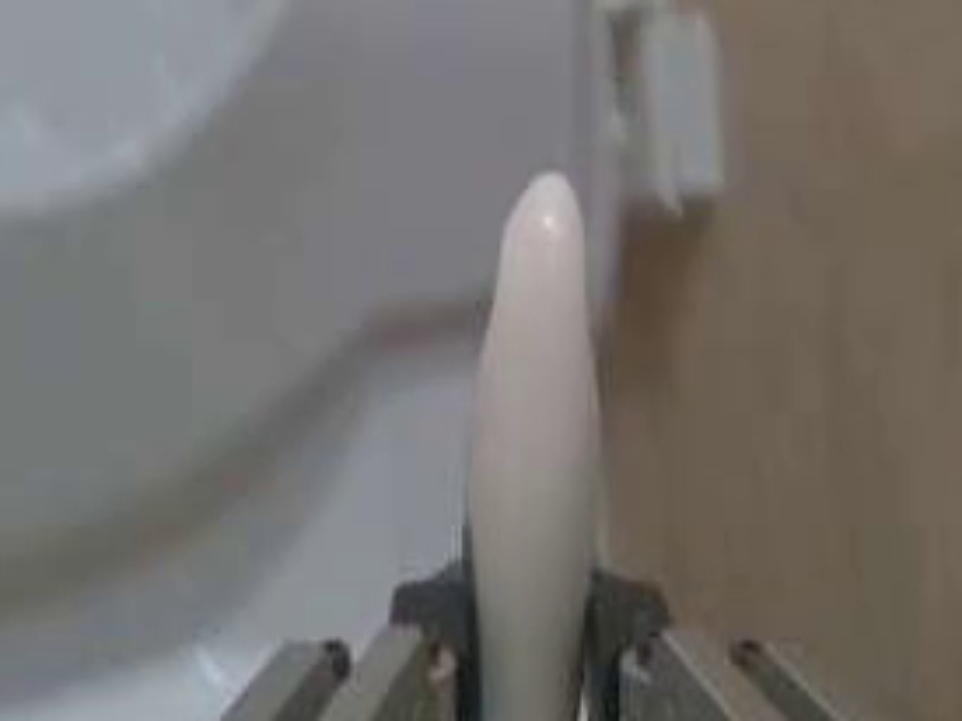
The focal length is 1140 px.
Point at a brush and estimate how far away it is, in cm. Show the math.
Position in the image: (536, 439)
Edge pixels: (470, 458), (599, 458)
Size in pixels = 599 - 470 = 129 px
Actual size ≈ 2.1 cm
Distance from the camera = focal length × actual size / size in pixels = 1140 × 2.1 / 129 = 18.6 cm
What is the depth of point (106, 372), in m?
0.319
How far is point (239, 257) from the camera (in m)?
0.332
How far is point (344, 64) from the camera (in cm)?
34.4
